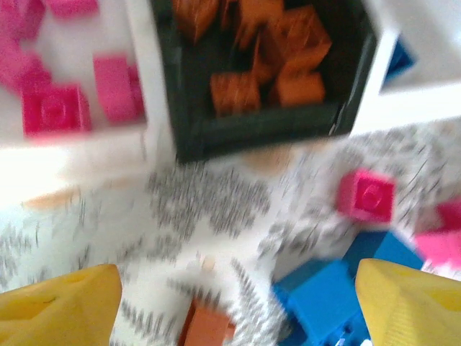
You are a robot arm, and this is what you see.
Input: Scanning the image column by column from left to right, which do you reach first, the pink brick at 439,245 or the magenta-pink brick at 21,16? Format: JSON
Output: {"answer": "the magenta-pink brick"}
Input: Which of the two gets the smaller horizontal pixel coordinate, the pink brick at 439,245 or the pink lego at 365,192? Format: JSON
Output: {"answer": "the pink lego"}
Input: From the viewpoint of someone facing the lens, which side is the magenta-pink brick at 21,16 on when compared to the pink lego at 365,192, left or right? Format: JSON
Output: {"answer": "right"}
